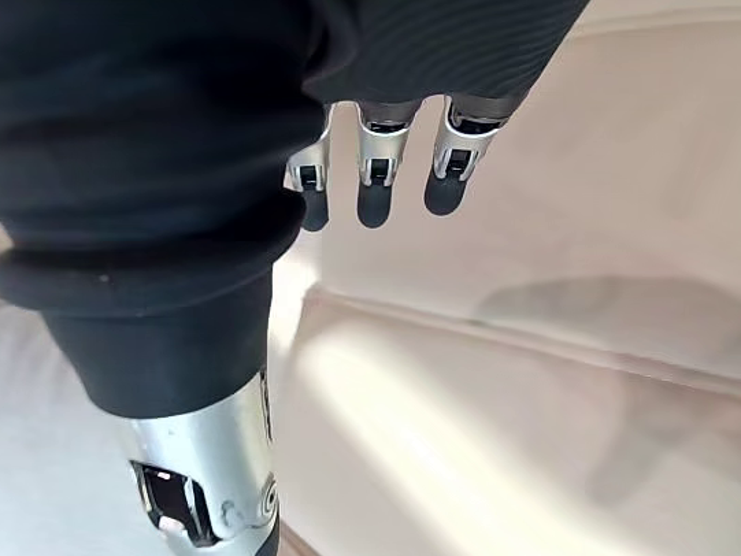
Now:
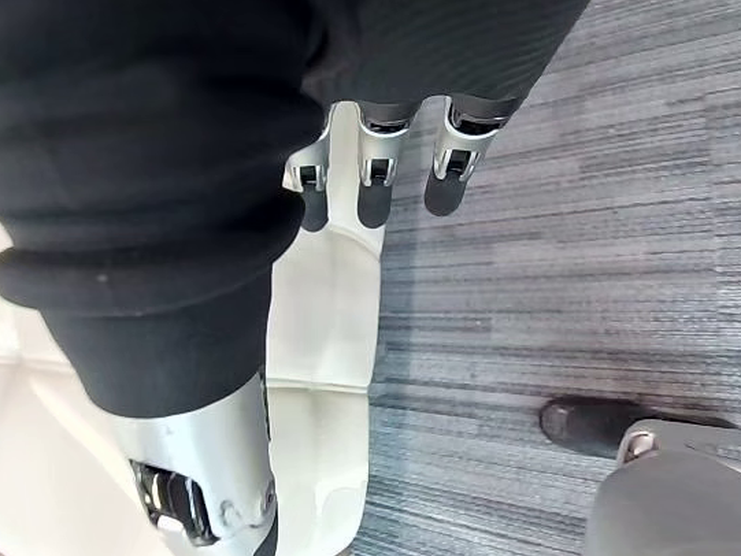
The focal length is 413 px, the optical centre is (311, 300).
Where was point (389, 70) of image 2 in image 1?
on the gripper
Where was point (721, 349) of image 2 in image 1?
out of view
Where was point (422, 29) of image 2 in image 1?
on the gripper
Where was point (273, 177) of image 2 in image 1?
on the gripper
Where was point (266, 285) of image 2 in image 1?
on the gripper
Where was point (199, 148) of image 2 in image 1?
on the gripper
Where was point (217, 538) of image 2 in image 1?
on the gripper
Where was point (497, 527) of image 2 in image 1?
out of view
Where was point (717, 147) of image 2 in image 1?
out of view
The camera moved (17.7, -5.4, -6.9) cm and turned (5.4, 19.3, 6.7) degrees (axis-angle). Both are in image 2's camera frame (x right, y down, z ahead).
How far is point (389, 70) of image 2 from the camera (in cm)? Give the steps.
In image 1: it moves with the camera, so can't triangulate
Estimated depth ≈ 7.1 cm
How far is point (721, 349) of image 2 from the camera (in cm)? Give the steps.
In image 1: out of view, so can't triangulate
Estimated depth ≈ 46.5 cm
